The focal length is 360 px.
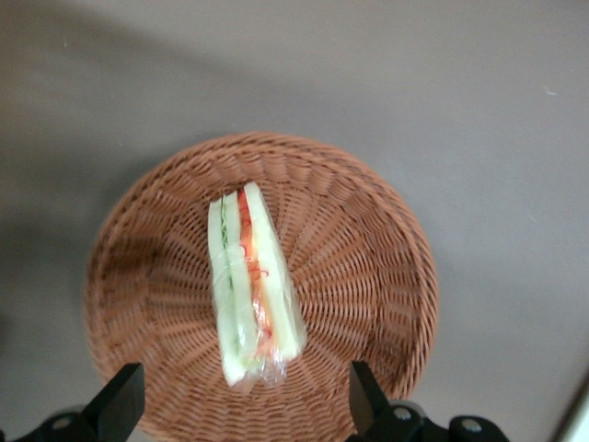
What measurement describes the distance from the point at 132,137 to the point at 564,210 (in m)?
0.42

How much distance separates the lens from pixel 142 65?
12.28 inches

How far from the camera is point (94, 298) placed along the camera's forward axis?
0.940 feet

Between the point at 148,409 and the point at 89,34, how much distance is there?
0.33m

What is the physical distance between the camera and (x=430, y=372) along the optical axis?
1.205 ft

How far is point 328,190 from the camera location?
311 millimetres

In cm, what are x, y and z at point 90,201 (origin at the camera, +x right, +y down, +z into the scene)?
(-18.8, -2.2, 32.3)

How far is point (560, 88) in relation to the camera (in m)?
0.34

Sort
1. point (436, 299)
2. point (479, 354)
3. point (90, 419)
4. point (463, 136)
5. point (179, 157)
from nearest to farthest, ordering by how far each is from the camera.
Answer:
point (90, 419) → point (179, 157) → point (436, 299) → point (463, 136) → point (479, 354)

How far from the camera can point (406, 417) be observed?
0.10m

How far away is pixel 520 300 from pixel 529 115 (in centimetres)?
18.4

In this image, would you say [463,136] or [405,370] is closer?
[405,370]

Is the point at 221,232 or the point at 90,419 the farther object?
the point at 221,232

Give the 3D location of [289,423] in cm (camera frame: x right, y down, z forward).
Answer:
(-0.7, 18.6, 33.4)

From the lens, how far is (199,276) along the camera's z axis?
0.33m

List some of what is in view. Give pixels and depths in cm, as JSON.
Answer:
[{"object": "basket", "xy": [368, 249], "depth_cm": 33.3}, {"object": "sandwich", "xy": [249, 285], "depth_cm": 24.5}]

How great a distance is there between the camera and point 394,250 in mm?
308

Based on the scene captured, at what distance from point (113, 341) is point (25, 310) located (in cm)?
10.5
